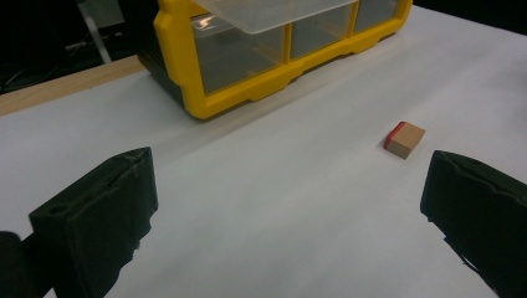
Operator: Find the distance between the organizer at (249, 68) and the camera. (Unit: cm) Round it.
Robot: 30cm
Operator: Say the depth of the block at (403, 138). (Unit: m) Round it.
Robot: 0.25m
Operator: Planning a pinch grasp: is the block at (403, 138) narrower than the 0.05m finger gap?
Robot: Yes
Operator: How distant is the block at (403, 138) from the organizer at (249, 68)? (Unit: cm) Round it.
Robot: 17cm
